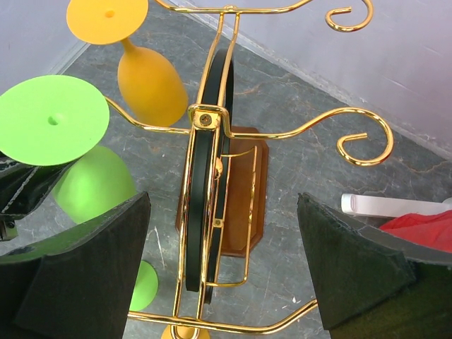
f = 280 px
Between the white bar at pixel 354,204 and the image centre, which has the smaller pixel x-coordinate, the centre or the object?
The centre
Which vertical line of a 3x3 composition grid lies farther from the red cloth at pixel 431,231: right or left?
Left
